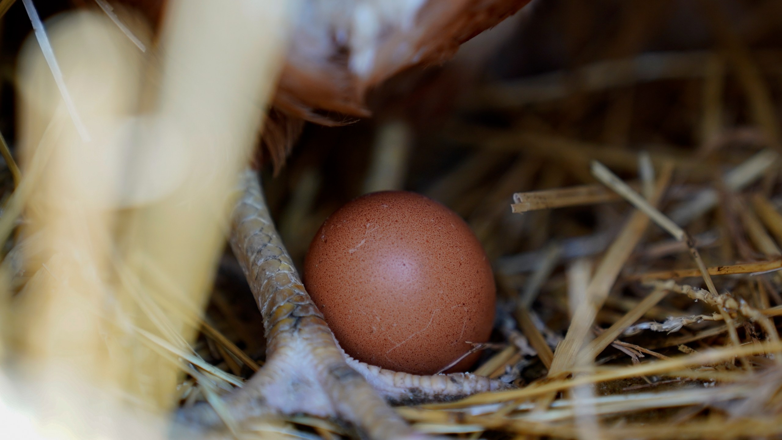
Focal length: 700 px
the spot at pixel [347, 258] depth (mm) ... 162
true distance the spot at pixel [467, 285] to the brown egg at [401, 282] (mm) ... 17
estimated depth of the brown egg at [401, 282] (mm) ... 158
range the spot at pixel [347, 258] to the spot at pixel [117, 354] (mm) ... 54
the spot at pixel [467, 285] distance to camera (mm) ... 164
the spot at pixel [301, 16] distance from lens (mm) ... 151
